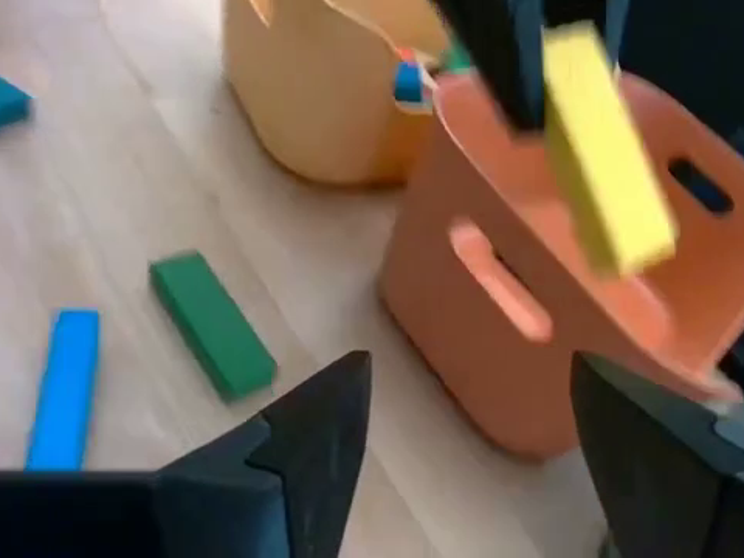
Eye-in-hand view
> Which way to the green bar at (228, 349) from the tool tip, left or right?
Left.
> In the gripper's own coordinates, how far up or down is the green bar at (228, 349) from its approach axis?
Down: 5.0 cm.
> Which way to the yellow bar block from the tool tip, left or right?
Right.
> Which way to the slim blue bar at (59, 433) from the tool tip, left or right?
Left.
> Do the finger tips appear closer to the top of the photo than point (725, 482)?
Yes.
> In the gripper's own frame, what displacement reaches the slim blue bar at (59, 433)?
Left: 13.2 cm, down: 5.0 cm, forward: 4.1 cm.
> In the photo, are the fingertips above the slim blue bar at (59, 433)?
Yes.
